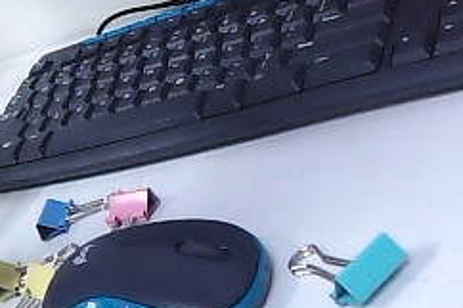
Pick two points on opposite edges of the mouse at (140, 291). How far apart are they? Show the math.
True size ≈ 9.2 cm
Opposite edges: (42, 304), (270, 275)
Size in pixels = √((270 − 42)² + (304 − 275)²) = 230 px
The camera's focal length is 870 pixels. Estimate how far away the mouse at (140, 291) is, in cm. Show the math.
Distance from the camera = focal length × true size ÷ size in pixels = 870 × 9.2 ÷ 230 = 34.8 cm
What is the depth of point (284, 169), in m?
0.40
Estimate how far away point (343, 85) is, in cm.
40.6
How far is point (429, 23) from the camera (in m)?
0.40
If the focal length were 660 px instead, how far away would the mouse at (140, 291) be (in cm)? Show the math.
Distance from the camera = focal length × true size ÷ size in pixels = 660 × 9.2 ÷ 230 = 26.4 cm
